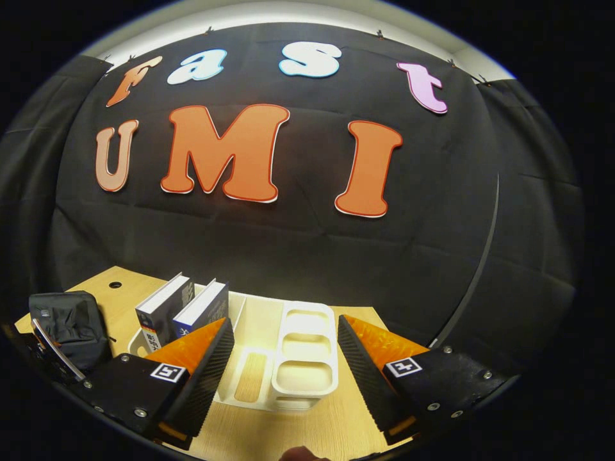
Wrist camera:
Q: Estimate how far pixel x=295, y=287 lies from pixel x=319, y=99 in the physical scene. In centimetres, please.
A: 62
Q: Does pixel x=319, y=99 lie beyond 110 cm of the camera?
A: Nope
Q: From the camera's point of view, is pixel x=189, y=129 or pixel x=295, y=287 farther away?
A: pixel x=295, y=287
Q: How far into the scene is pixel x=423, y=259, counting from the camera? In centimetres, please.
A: 59
